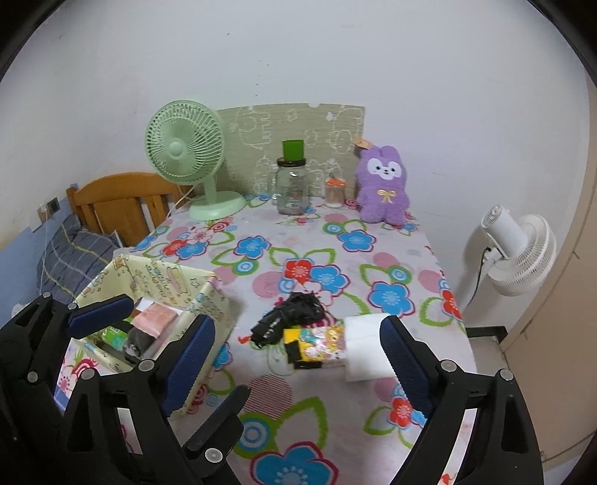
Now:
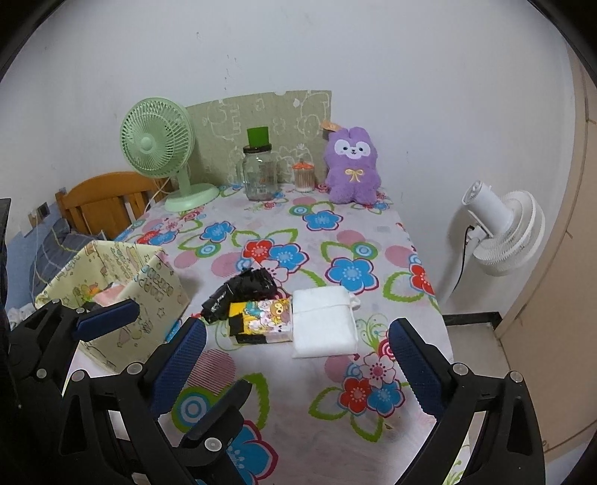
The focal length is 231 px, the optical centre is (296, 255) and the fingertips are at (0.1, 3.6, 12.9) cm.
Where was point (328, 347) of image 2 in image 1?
[378, 371]
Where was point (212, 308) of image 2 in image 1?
[264, 334]
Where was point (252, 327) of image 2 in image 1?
[310, 354]
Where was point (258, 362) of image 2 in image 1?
[313, 386]
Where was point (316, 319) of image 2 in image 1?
[368, 345]
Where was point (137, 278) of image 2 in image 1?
[193, 309]
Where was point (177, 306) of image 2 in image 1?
[225, 330]
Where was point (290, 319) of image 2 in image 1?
[345, 346]
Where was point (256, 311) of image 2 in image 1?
[312, 338]
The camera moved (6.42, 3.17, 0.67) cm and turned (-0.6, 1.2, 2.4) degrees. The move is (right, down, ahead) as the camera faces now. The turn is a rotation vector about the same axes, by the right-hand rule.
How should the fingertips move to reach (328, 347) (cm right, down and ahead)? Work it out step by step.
Match in image 1: (378, 371)
Lens distortion: too large to triangulate
Depth by eye ≈ 22.7 cm
Right of the camera ≈ 3.3 cm
Down from the camera ≈ 9.6 cm
From the fingertips = (right, down, depth) − fingertips = (3.3, 9.6, 22.7) − (0.1, 3.6, 12.9) = (3.2, 6.0, 9.8) cm
Between the fingers? no
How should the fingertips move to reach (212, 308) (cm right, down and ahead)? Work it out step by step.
Match in image 1: (264, 334)
Lens distortion: too large to triangulate
Depth by eye ≈ 26.7 cm
Right of the camera ≈ -10.5 cm
Down from the camera ≈ 6.5 cm
From the fingertips = (right, down, depth) − fingertips = (-10.5, 6.5, 26.7) − (0.1, 3.6, 12.9) = (-10.6, 2.9, 13.8) cm
Between the fingers? no
